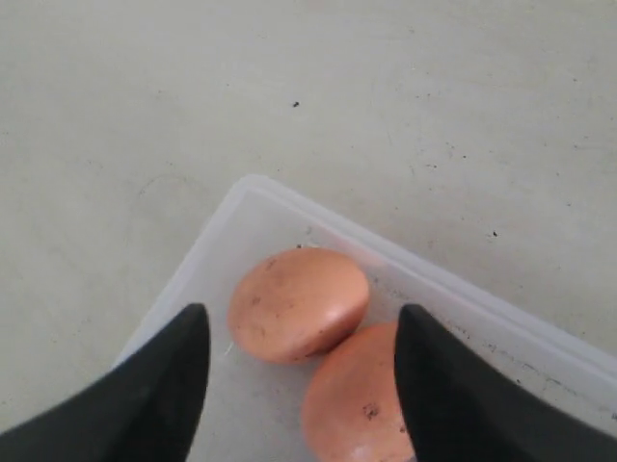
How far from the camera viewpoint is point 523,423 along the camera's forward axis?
0.070 metres

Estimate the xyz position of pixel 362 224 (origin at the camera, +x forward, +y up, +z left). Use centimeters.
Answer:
(21.6, -0.6, -2.5)

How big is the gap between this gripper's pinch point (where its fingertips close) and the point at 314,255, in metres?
0.058

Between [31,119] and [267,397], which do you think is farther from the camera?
[31,119]

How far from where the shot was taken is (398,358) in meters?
0.116

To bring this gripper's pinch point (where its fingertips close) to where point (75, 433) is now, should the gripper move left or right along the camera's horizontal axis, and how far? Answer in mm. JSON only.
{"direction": "left", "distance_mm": 31}

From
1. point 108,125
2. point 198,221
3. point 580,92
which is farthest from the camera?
point 108,125

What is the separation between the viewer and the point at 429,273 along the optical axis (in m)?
0.199

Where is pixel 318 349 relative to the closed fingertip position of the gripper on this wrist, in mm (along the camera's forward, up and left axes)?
(50, -18, -5)

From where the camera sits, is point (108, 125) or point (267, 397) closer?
point (267, 397)

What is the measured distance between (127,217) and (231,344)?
3.75 inches

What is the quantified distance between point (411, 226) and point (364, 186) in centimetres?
3.0

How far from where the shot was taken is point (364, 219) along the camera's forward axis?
8.51 inches

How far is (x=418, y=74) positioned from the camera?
236mm

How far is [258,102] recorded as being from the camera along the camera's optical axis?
10.23 inches

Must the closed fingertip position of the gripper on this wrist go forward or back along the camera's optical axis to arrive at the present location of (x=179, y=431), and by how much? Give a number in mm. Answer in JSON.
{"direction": "back", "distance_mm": 25}

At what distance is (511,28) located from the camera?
0.230m

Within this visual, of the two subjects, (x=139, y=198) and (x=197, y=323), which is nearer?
(x=197, y=323)

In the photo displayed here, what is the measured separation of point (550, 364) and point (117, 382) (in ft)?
0.508

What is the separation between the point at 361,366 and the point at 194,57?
0.213m

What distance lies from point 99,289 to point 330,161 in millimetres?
135

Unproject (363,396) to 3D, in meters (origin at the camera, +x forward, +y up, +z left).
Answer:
(0.152, -0.059, -0.018)

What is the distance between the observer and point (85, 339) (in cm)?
23.8

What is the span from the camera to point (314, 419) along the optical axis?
157 millimetres

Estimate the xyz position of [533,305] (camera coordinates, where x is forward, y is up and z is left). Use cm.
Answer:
(18.3, -3.6, -8.6)

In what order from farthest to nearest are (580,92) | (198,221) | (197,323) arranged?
(198,221)
(580,92)
(197,323)

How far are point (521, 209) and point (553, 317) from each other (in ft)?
0.146
